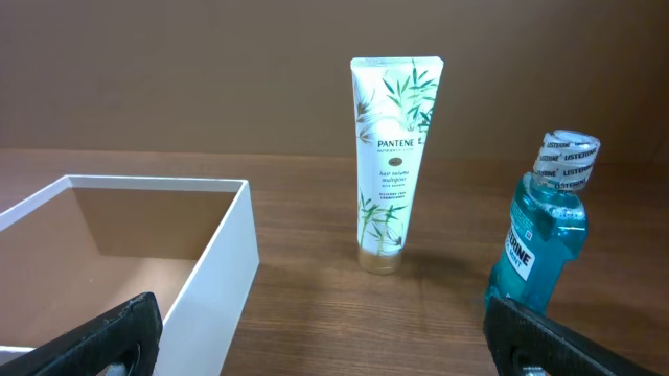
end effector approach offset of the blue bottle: 12 cm
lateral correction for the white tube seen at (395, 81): right
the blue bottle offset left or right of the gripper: 14 cm right
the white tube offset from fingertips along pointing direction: 22 cm
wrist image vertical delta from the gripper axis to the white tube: 3 cm up
